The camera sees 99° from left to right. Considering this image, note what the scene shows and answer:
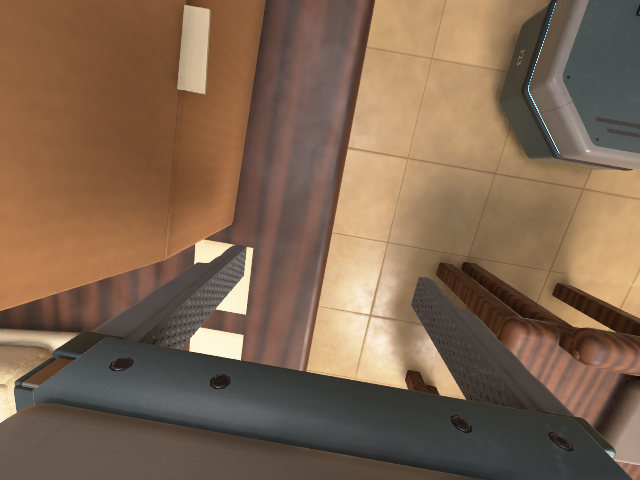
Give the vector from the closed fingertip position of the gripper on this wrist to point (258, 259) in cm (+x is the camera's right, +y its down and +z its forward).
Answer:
(-8.2, -0.4, 12.6)

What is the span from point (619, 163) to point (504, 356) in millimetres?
1045

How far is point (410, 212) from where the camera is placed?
3.491 feet

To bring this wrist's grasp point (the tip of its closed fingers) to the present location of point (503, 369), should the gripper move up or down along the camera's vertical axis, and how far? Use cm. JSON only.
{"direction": "down", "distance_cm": 2.4}

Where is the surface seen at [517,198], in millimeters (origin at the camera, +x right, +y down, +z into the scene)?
(746, -157, 1033)

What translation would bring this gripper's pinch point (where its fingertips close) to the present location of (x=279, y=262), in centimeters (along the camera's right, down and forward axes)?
(-5.7, 0.0, 12.5)

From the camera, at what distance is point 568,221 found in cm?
104.5

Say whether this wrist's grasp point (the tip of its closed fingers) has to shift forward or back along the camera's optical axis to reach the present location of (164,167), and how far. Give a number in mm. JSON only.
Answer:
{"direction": "back", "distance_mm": 42}

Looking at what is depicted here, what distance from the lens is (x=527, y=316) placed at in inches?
28.64

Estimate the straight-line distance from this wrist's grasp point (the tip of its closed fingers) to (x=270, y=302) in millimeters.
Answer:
164

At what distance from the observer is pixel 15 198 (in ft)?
0.34

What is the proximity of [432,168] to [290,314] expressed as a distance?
2.918 feet

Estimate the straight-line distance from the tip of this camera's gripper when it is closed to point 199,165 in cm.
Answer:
12.9

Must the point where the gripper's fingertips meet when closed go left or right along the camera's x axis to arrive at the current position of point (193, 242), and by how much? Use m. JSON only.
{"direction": "left", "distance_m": 0.113}

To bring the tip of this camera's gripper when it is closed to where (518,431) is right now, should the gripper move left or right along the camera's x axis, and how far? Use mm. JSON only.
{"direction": "right", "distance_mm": 40}

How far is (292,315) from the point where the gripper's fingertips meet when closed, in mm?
164

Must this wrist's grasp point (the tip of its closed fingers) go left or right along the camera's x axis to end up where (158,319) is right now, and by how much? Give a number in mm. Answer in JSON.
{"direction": "left", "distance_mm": 68}

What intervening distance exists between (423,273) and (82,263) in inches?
44.64

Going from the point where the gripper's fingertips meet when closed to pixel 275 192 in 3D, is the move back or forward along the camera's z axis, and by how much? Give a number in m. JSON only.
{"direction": "forward", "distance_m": 0.105}

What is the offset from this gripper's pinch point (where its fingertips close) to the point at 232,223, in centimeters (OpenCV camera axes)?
(-11.1, -4.7, 11.6)
